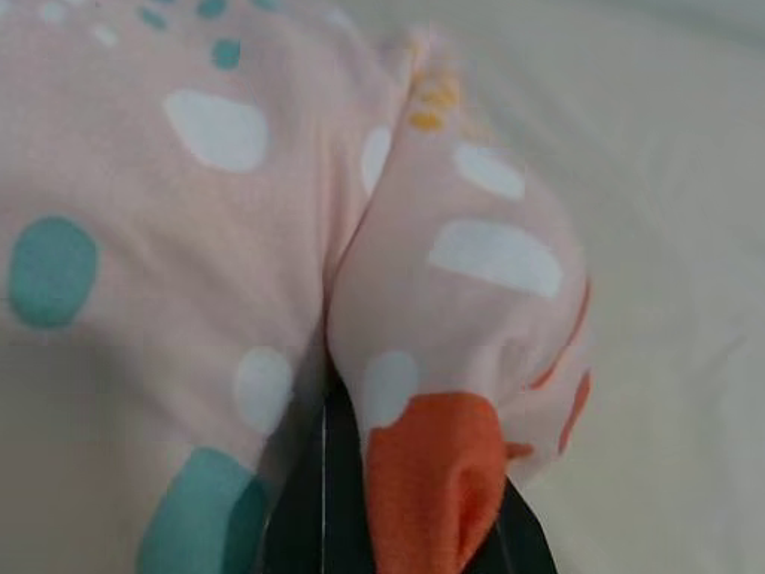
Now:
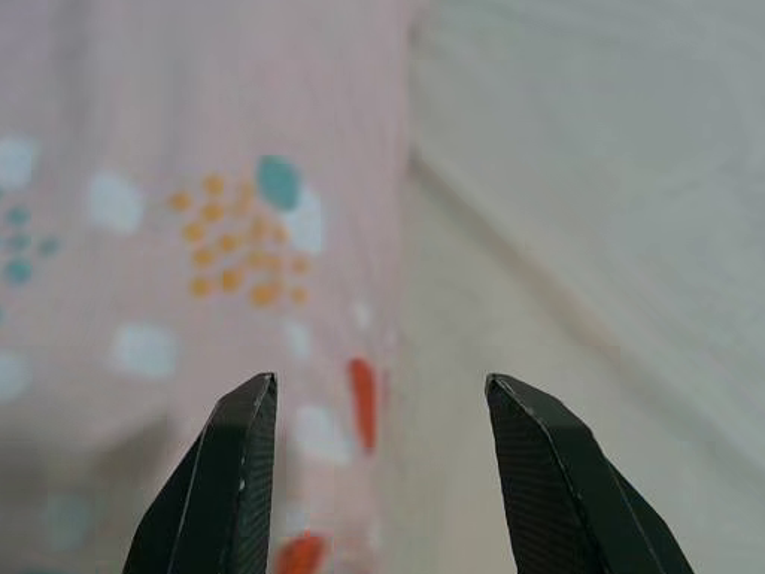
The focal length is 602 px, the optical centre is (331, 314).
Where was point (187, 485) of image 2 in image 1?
on the gripper
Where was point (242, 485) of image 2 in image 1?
on the gripper
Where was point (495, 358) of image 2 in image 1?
hidden
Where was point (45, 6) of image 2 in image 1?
out of view
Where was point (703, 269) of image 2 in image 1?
hidden
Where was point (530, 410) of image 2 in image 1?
on the gripper
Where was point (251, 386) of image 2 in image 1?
on the gripper
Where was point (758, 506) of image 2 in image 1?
out of view
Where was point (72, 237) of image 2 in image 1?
out of view
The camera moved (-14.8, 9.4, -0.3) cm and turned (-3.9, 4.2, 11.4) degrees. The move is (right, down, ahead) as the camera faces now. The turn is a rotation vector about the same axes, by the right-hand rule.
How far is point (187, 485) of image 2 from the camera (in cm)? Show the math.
Same point in image 1: it moves with the camera, so can't triangulate
Depth ~ 8.1 cm
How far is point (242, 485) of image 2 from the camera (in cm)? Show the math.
Same point in image 1: it moves with the camera, so can't triangulate
Depth ~ 8.1 cm
